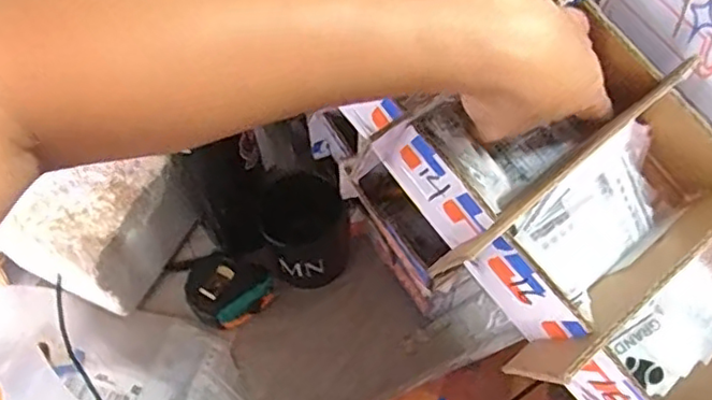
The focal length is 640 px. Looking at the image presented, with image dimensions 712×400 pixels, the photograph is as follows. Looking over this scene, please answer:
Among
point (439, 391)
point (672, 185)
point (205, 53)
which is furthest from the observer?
point (439, 391)

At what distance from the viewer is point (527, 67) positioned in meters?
0.294

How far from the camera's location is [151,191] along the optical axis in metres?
0.611

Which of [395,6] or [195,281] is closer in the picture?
[395,6]

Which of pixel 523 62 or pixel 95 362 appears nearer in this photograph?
pixel 523 62

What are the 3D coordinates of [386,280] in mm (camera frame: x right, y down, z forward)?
(31, 82, 662)

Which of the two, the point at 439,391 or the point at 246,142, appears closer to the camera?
the point at 246,142

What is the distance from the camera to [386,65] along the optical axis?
0.908 ft

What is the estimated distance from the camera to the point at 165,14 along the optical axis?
24.4cm

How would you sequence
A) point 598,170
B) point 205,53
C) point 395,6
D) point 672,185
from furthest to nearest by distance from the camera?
point 672,185, point 598,170, point 395,6, point 205,53

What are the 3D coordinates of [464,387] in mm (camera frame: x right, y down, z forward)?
(228, 395, 1355)

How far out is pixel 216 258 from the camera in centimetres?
65.4

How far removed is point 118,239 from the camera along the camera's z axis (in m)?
0.586

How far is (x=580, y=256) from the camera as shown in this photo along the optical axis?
0.407 m

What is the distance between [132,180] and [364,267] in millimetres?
248

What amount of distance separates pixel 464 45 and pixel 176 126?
12.9 cm

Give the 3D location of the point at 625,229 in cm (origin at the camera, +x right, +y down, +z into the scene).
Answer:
(17.6, 1.9, 42.0)

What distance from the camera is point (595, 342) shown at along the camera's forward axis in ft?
1.104

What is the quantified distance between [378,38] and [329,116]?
31.8cm

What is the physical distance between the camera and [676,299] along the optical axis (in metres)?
0.411

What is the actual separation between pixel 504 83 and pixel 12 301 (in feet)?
1.965

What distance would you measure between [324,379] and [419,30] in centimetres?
43.0

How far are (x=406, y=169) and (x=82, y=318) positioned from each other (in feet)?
1.429
